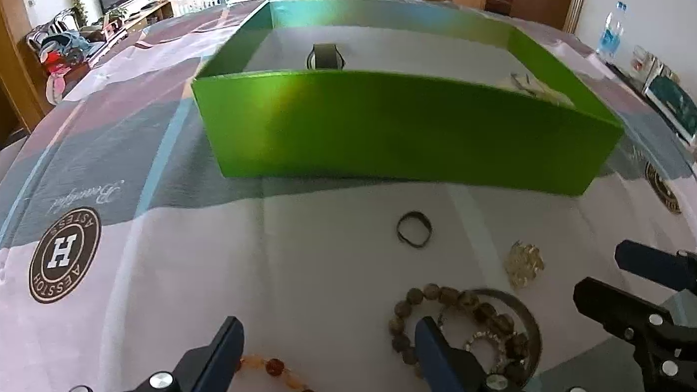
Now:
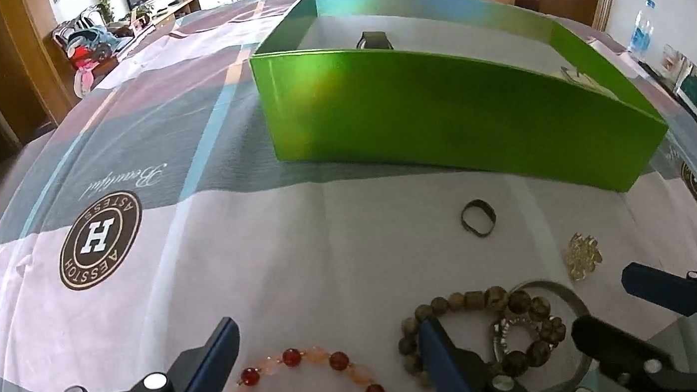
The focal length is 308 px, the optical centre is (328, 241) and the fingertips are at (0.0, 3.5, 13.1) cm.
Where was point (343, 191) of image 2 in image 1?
[282, 205]
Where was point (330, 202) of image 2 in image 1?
[269, 217]
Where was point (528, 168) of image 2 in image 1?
[474, 177]
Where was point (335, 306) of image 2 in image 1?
[273, 316]
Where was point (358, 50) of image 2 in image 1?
[304, 69]
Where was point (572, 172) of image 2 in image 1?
[518, 179]
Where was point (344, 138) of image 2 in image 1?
[287, 154]
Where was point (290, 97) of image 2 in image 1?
[233, 118]
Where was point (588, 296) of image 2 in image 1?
[530, 302]
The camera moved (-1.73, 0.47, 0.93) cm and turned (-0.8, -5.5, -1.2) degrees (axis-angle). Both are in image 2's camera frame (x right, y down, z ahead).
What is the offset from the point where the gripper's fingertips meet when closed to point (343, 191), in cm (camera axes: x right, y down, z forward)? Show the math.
In image 1: (282, 205)
Lens distortion: small
Corrected for the turn = (282, 205) rotated by (0.8, 5.5, 1.2) degrees = (313, 200)
Disparity in x = 313 - 343 = -30 px
Pixels from centre = 313 - 328 = -15 px
Depth = (focal length * move right - pixels from centre * move ahead) / disparity = (308 * (-1.73) - (-15) * 0.93) / (-30) = (-532.84 - (-13.95)) / (-30) = -518.89 / (-30) = 17.3 cm
Right of the camera = (x - centre x) * depth / focal length = (343 - 328) * 17.3 / 308 = 0.8 cm
Down from the camera = (y - centre y) * depth / focal length = (191 - 241) * 17.3 / 308 = -2.8 cm
From the fingertips = (right, down, depth) - fingertips = (0.8, -2.8, 17.3) - (0.0, 3.5, 13.1) = (0.8, -6.3, 4.2) cm
Is that point where the fingertips would close? no
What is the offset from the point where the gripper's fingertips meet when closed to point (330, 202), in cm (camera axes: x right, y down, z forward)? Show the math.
In image 1: (269, 217)
Lens distortion: small
Corrected for the turn = (269, 217) rotated by (0.8, 5.5, 1.2) degrees = (300, 212)
Disparity in x = 300 - 330 = -30 px
Pixels from centre = 300 - 328 = -28 px
Depth = (focal length * move right - pixels from centre * move ahead) / disparity = (308 * (-1.73) - (-28) * 0.93) / (-30) = (-532.84 - (-26.04)) / (-30) = -506.8 / (-30) = 16.9 cm
Right of the camera = (x - centre x) * depth / focal length = (330 - 328) * 16.9 / 308 = 0.1 cm
Down from the camera = (y - centre y) * depth / focal length = (202 - 241) * 16.9 / 308 = -2.1 cm
From the fingertips = (right, down, depth) - fingertips = (0.1, -2.1, 16.9) - (0.0, 3.5, 13.1) = (0.1, -5.6, 3.8) cm
Is that point where the fingertips would close? no
